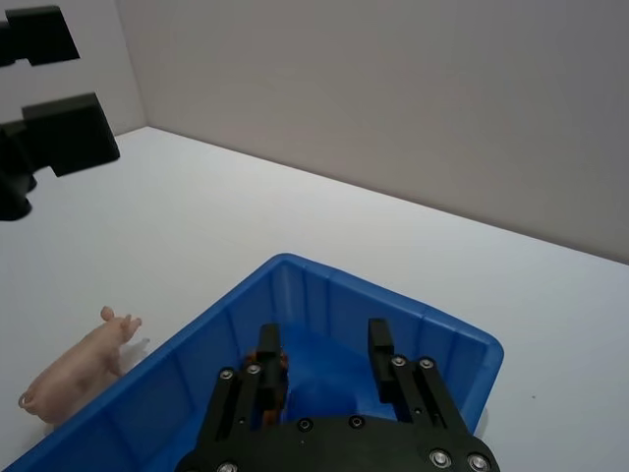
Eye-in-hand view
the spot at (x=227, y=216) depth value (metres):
0.497
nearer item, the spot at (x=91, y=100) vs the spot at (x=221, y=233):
spot at (x=91, y=100)
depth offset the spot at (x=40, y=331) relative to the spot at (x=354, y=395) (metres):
0.072
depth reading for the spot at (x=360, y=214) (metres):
0.486
